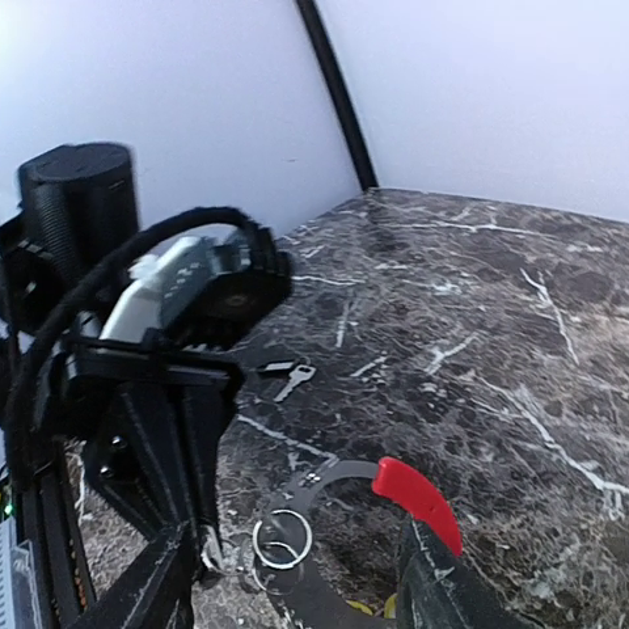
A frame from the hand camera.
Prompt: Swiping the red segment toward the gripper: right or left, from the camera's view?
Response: Left.

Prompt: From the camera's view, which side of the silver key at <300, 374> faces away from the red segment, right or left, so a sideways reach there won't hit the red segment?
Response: Left.

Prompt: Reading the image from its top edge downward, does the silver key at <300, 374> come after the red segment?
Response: No.

